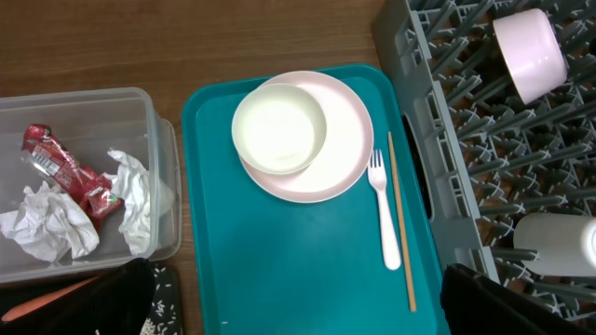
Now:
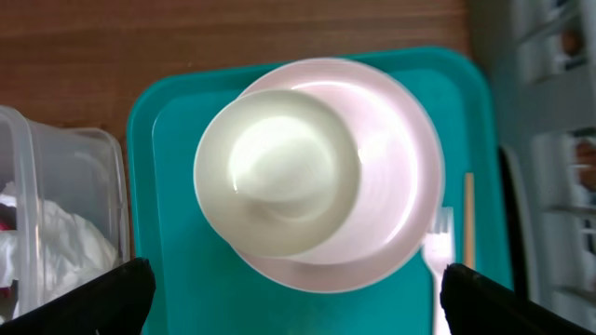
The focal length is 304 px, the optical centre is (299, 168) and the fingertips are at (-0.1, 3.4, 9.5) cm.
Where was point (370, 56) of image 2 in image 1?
[325, 69]
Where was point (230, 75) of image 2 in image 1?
[243, 83]
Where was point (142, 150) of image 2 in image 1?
[190, 129]
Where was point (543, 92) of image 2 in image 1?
[413, 78]
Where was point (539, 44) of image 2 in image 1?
[408, 55]
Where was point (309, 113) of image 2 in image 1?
[296, 97]
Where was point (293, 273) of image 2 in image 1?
[289, 192]
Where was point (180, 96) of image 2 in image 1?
[212, 97]
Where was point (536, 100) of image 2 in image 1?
[411, 82]
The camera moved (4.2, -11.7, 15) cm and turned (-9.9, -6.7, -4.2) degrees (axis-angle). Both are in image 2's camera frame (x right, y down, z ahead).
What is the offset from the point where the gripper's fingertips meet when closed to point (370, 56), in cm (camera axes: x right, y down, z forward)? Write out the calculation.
Same point in image 1: (325, 69)
Lens distortion: small
With the camera's turn undone = (325, 69) rotated by (9.9, 6.7, 4.2) degrees = (375, 8)
Parallax in y = 8 − 56 = -48 px
Pixels from centre = 8 − 168 = -160 px
Depth = (focal length × move down − pixels from centre × move ahead) ÷ parallax = (304 × (-11.7) − (-160) × 15) ÷ (-48) = (-3556.8 − (-2400)) ÷ (-48) = -1156.8 ÷ (-48) = 24.1 cm
Right of the camera = (x − centre x) × depth ÷ focal length = (370 − 299) × 24.1 ÷ 304 = 5.6 cm
Down from the camera = (y − centre y) × depth ÷ focal length = (56 − 168) × 24.1 ÷ 304 = -8.9 cm
Offset = (right, down, depth) − fingertips = (5.6, -8.9, 24.1) − (-0.1, 3.4, 9.5) = (5.7, -12.3, 14.6) cm
Between the fingers? no
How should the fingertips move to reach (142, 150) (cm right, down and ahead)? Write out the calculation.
Same point in image 1: (190, 129)
Lens distortion: small
With the camera's turn undone = (190, 129) rotated by (9.9, 6.7, 4.2) degrees = (230, 69)
Parallax in x = 230 − 142 = 88 px
Pixels from centre = 230 − 299 = -69 px
Depth = (focal length × move right − pixels from centre × move ahead) ÷ parallax = (304 × 4.2 − (-69) × 15) ÷ 88 = (1276.8 − (-1035)) ÷ 88 = 2311.8 ÷ 88 = 26.3 cm
Right of the camera ≈ -13.7 cm
Down from the camera ≈ -1.6 cm
Offset = (right, down, depth) − fingertips = (-13.7, -1.6, 26.3) − (-0.1, 3.4, 9.5) = (-13.6, -5.0, 16.8) cm
Between the fingers? no
